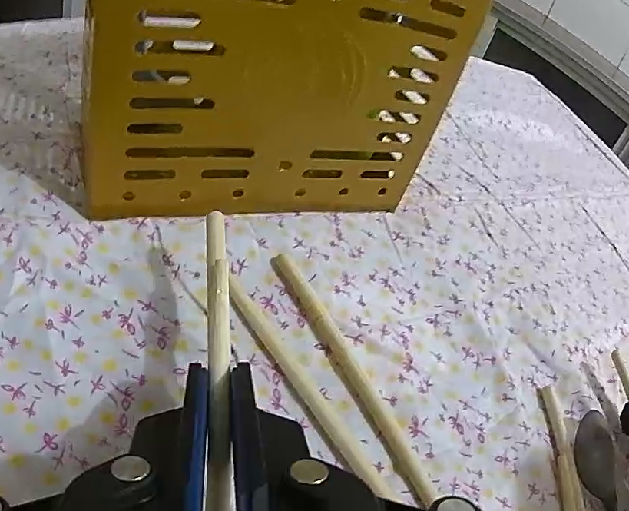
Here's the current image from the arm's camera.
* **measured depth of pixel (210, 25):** 133 mm
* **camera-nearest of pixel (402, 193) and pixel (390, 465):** pixel (390, 465)
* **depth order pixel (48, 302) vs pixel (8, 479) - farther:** pixel (48, 302)
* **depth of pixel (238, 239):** 188 mm
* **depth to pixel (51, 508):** 58 mm
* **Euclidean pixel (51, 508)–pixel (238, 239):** 139 mm
